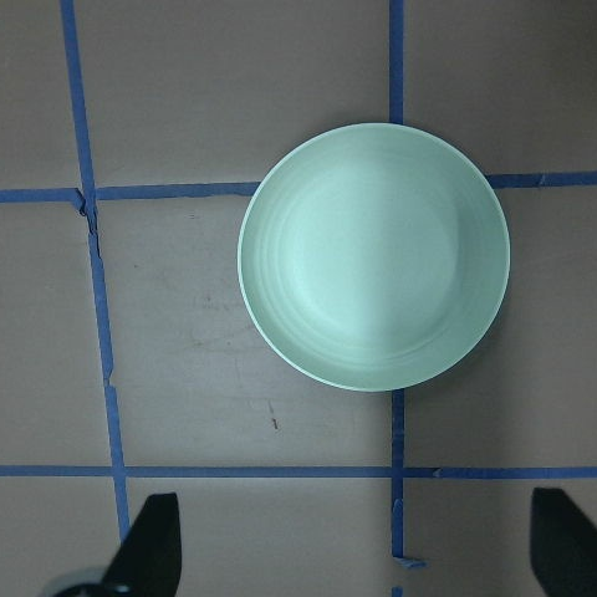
1. For the TCP to reach the pale green plate at pixel 376,255, what translation is needed in the TCP frame?
Right 0.039 meters, up 0.060 meters, forward 0.296 meters.
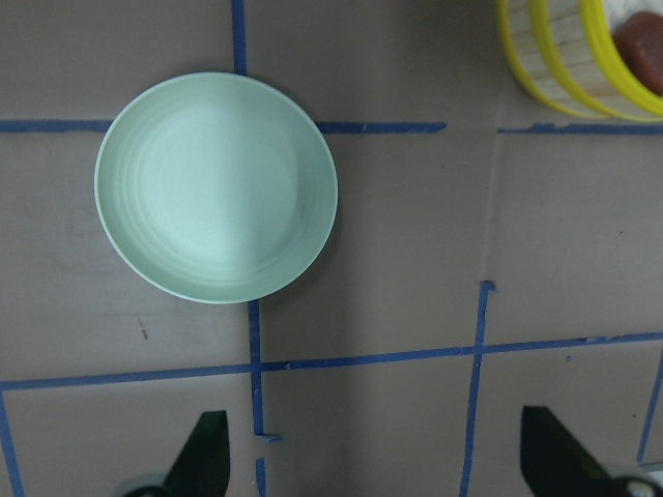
2. For the TCP to reach the plate at pixel 214,185, what translation is needed in the TCP frame?
Left 0.121 meters, up 0.084 meters, forward 0.277 meters.
